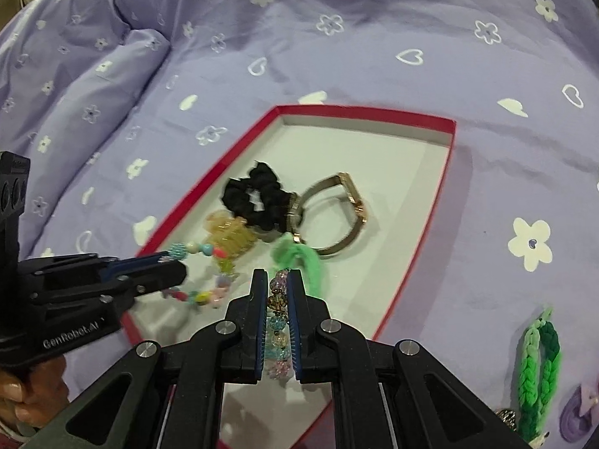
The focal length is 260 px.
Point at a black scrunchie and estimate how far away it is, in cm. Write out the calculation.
Position in the image: (262, 180)
Opposite edges: (241, 217), (281, 187)
Apparent span = sqrt((281 - 241)^2 + (217 - 187)^2) = 50 px
Physical span: about 4.3 cm
Depth = focal length * physical span / apparent span = 260 * 4.3 / 50 = 22.4 cm
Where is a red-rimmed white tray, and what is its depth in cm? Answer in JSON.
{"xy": [395, 156], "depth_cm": 20.7}
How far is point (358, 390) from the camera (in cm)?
4.9
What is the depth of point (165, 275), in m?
0.167
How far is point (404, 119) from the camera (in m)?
0.204
